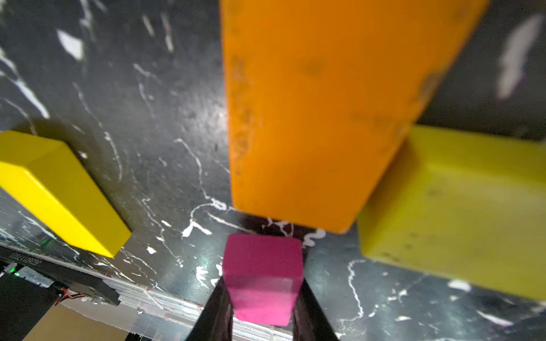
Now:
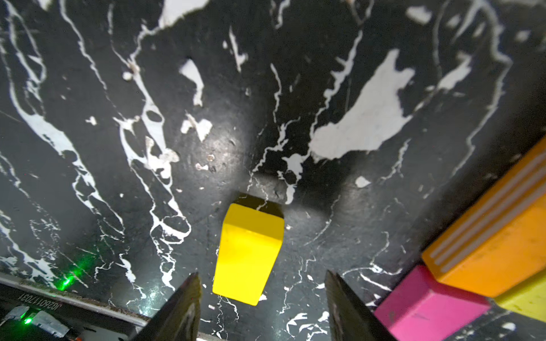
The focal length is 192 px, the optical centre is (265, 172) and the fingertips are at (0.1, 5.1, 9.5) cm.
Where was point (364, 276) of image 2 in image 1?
[214, 216]
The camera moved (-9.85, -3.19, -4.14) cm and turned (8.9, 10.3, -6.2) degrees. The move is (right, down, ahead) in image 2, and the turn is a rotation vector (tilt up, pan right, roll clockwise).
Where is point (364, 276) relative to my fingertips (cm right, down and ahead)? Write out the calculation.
In image 1: (214, 216)
Lens distortion: small
Corrected for the turn = (214, 216) rotated by (-8.9, -10.3, 6.2) degrees = (164, 245)
Shift in x = 164 - 364 = -200 px
Pixels from centre = 164 - 265 = -101 px
Depth = (focal length × move right - pixels from centre × move ahead) / shift = (192 × (-9.85) - (-101) × (-4.14)) / (-200) = (-1891.2 - 418.14) / (-200) = -2309.34 / (-200) = 11.5 cm
Right of the camera ≈ 6.0 cm
Down from the camera ≈ 5.8 cm
Offset = (right, down, depth) - fingertips = (6.0, 5.8, 11.5) - (0.1, 5.1, 9.5) = (5.9, 0.7, 2.0) cm
Would the fingertips close on that exact spot? no
